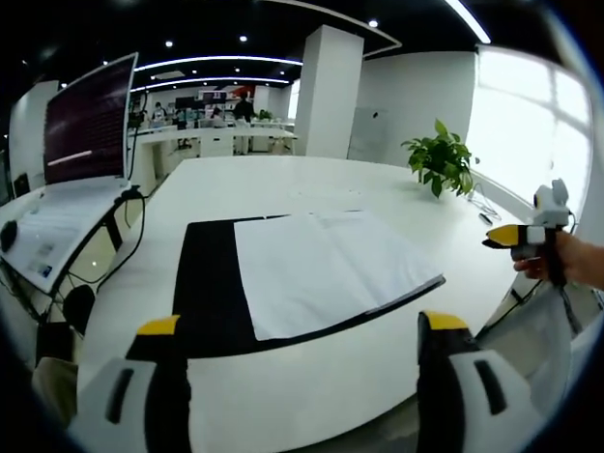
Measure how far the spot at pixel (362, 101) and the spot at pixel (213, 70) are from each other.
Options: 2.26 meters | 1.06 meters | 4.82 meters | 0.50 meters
4.82 meters
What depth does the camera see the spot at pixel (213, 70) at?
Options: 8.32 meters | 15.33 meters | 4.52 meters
4.52 meters
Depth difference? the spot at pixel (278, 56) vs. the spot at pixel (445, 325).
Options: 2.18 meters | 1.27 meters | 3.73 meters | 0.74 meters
3.73 meters
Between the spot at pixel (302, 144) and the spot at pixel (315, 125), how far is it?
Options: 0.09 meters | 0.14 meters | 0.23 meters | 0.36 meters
0.36 meters
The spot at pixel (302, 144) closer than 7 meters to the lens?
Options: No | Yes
Yes
